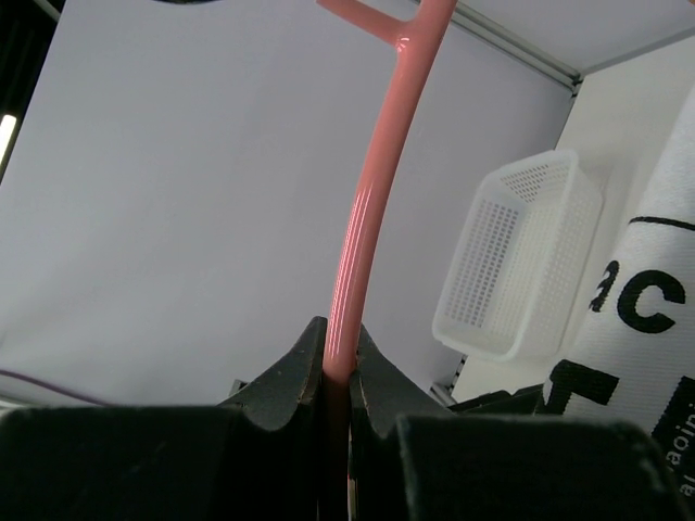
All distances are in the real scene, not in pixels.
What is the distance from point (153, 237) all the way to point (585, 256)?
753mm

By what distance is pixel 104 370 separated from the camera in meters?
0.82

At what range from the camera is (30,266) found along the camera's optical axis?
0.77 m

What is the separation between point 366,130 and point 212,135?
11.69 inches

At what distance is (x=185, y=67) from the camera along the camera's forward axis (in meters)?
0.77

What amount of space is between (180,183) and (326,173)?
0.908ft

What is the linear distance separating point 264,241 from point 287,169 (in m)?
0.15

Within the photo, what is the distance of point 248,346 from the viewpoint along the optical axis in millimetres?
867

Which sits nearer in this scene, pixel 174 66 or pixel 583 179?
pixel 583 179

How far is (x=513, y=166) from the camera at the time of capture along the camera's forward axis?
0.77 meters

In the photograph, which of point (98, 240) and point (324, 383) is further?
point (98, 240)

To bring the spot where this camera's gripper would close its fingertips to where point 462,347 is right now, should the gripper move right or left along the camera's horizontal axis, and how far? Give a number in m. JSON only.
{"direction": "right", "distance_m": 0.198}

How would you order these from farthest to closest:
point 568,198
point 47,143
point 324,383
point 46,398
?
point 46,398
point 47,143
point 568,198
point 324,383

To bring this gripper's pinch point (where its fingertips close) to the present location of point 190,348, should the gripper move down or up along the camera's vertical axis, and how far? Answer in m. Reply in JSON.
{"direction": "down", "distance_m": 0.149}

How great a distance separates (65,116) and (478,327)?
33.52 inches

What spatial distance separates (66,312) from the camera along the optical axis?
790mm

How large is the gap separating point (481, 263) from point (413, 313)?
7.21 inches

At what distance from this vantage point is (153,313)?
821 mm

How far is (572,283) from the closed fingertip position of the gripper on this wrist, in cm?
61.3

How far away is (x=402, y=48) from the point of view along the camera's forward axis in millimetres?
88

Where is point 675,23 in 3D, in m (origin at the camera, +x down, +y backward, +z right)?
(-0.377, -0.660, 0.514)

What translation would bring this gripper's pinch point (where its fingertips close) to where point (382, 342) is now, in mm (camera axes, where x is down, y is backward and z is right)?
(150, -778, 81)

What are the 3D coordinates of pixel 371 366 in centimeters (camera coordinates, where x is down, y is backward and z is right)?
(2.3, -9.6, 0.6)

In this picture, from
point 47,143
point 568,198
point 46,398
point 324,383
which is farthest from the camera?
point 46,398

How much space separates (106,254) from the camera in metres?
0.79

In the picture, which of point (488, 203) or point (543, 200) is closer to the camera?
point (543, 200)

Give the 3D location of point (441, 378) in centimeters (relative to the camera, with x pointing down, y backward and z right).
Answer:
(25.8, -96.3, 21.3)
